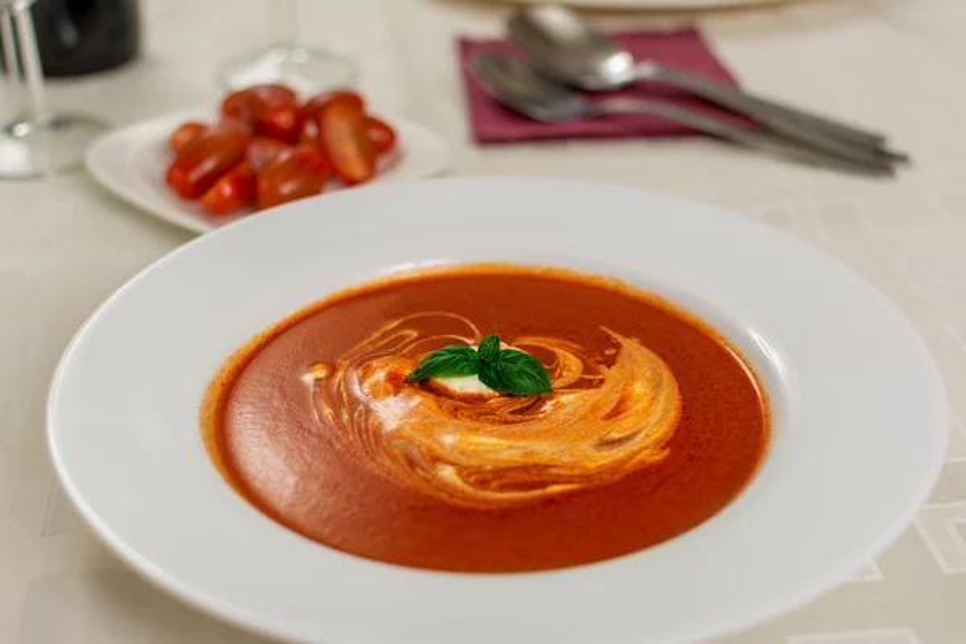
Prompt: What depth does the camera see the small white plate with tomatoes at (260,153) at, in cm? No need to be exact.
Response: Its depth is about 76 cm.

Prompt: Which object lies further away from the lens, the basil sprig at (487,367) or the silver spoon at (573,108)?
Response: It's the silver spoon.

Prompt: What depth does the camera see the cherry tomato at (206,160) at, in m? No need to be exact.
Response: Depth: 0.74 m.

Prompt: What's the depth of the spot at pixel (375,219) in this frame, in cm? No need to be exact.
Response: 70 cm, roughly.

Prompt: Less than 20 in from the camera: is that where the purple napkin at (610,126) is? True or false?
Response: false

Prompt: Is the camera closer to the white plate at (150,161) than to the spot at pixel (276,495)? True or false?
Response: false

